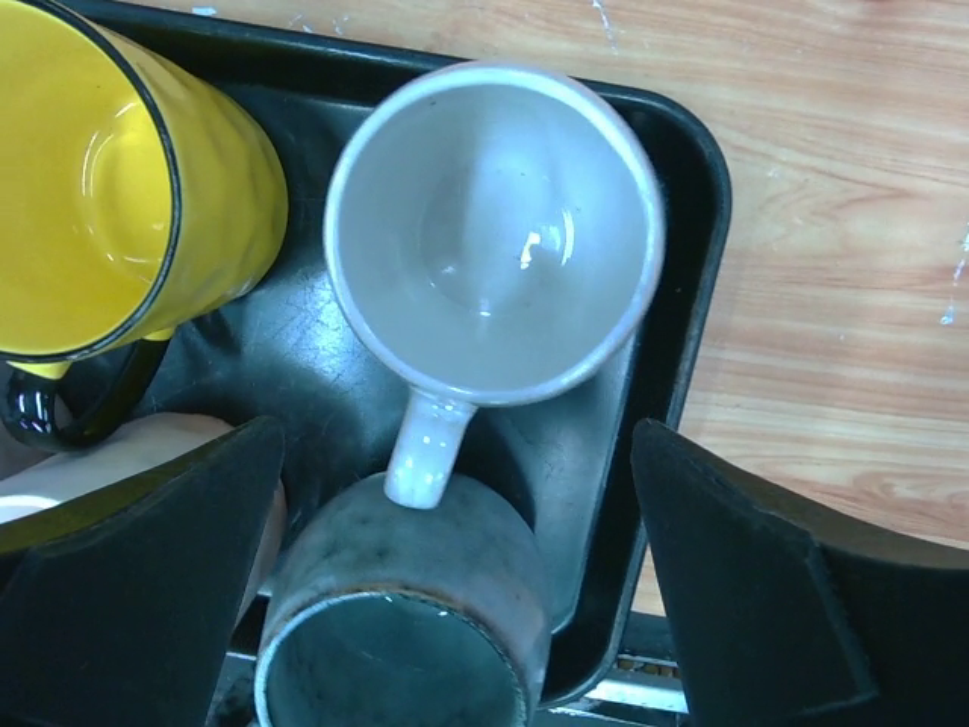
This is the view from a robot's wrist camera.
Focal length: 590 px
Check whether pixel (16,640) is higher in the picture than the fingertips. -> No.
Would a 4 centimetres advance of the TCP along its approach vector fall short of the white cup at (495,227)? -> Yes.
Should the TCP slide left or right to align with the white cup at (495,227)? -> For the white cup at (495,227), it's right.
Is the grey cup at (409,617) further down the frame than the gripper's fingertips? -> Yes.
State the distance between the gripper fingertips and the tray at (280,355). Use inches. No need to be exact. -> Around 5 inches, I'd say.
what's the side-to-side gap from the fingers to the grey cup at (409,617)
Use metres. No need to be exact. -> Just about 0.02 metres left.
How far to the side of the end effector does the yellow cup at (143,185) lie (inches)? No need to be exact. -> Should be 4 inches left.
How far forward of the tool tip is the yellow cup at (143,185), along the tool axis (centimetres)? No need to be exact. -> About 10 centimetres.
